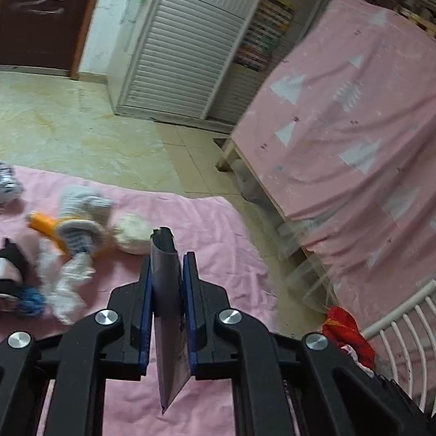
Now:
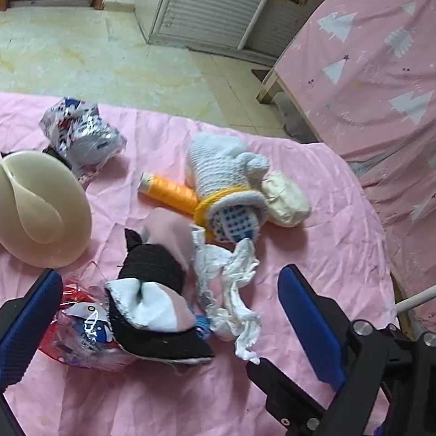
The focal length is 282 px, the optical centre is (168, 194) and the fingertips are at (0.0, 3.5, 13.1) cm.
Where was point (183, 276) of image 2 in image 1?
[27, 264]
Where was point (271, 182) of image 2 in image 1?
[121, 220]
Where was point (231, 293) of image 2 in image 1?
[58, 281]
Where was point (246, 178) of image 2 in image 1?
[87, 212]
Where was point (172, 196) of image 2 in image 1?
[45, 225]
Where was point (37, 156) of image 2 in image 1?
out of view
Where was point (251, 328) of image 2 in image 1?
[66, 301]
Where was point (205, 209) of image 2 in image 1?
[55, 230]
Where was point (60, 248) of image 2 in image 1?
out of view
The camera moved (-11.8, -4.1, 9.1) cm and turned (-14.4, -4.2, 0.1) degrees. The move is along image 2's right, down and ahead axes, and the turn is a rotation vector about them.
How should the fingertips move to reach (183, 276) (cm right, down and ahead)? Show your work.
Match in image 1: (27, 264)
Lens distortion: too large to triangulate
Estimated depth ≈ 14.9 cm
Right of the camera ≈ 0.9 cm
Down from the camera ≈ 4.5 cm
Offset = (right, down, depth) - fingertips = (0.9, 4.5, 14.9) - (0.0, 3.5, 13.1) = (0.9, 1.0, 1.8) cm
Between the fingers? no
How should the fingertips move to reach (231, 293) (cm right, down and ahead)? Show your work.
Match in image 1: (58, 281)
Lens distortion: too large to triangulate
Estimated depth ≈ 15.8 cm
Right of the camera ≈ 3.8 cm
Down from the camera ≈ 5.9 cm
Offset = (right, down, depth) - fingertips = (3.8, 5.9, 15.8) - (0.0, 3.5, 13.1) = (3.8, 2.4, 2.7) cm
Between the fingers? no
